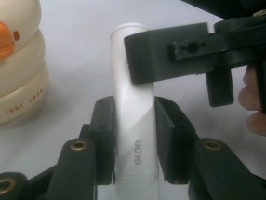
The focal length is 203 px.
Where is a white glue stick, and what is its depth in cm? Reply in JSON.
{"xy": [133, 111], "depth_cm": 8.6}
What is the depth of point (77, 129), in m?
0.18
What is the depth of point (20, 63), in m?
0.14
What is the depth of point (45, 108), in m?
0.19
